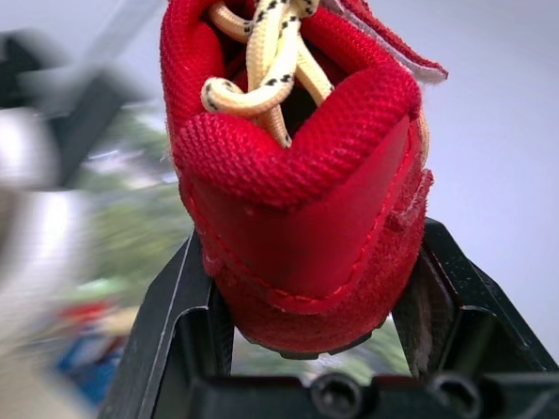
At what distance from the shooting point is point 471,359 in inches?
2.66

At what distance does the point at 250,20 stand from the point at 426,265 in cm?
5.6

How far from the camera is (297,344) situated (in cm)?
6.9

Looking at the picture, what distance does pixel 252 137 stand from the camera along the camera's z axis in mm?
53

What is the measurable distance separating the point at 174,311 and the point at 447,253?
5.3 centimetres

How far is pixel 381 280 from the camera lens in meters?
0.07

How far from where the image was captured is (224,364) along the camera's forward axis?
0.240 ft

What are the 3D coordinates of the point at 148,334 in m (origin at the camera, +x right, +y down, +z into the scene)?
(-0.022, 0.021, 0.061)

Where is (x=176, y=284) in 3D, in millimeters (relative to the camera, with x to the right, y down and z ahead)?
(-20, 14, 68)

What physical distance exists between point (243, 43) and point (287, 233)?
3.5 cm

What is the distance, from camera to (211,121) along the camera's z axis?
0.05m

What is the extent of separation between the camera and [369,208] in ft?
0.18

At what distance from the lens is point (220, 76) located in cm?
6.1

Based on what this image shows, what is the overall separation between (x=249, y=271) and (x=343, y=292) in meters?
0.02

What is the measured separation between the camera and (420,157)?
61 millimetres

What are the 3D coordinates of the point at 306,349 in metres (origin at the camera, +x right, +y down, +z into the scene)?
(0.005, 0.027, 0.071)

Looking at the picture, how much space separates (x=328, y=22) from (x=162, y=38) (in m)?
0.03
